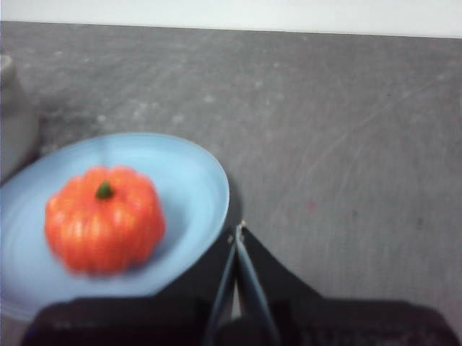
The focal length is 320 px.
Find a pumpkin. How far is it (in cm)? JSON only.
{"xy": [105, 223], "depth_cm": 20.7}
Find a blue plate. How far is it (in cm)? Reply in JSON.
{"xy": [188, 176], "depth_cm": 32.0}
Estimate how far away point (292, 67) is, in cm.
54.9
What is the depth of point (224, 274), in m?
0.091
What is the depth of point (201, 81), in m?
0.512
